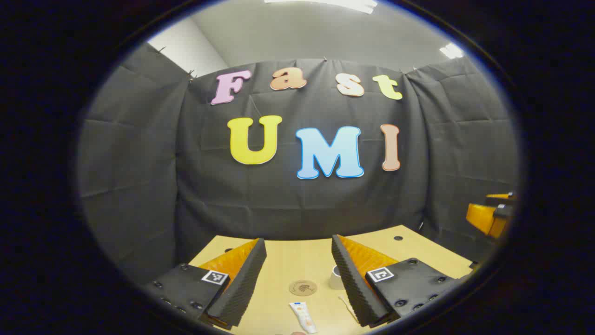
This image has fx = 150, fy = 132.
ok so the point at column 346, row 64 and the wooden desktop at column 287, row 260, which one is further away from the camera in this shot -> point at column 346, row 64
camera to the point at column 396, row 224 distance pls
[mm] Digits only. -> 811
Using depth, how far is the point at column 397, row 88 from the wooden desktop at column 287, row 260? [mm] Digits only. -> 1443
